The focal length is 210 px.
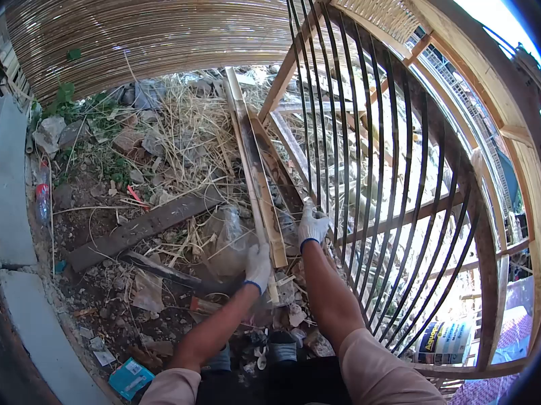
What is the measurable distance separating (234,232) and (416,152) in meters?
1.718

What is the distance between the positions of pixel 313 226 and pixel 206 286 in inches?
13.58

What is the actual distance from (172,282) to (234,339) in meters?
0.257

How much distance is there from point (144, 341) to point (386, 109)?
6.794ft

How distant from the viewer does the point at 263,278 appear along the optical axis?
1.575 feet

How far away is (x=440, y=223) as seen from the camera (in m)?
1.232

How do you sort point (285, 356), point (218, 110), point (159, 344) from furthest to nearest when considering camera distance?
point (218, 110)
point (285, 356)
point (159, 344)

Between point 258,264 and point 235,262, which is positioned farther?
point 235,262

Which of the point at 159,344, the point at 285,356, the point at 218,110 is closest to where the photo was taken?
the point at 159,344

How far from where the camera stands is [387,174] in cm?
115.4

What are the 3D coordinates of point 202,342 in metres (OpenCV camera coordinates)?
(-0.130, 0.283, 0.330)

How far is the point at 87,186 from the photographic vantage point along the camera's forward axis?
47.3 centimetres

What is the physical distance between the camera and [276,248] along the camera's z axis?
614 millimetres

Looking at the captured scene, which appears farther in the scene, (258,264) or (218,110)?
(218,110)

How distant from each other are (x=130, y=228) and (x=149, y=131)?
34.3cm

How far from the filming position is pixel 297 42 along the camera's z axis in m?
0.499

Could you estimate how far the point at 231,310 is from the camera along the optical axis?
1.283 feet

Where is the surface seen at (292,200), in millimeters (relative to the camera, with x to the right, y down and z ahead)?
(80, -9, 747)

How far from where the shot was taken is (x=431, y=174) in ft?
4.729

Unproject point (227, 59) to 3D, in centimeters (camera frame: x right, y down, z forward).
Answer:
(-20.5, -72.9, 85.4)

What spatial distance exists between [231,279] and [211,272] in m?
0.064

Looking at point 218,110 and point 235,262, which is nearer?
point 235,262

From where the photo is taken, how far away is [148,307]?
0.456 meters
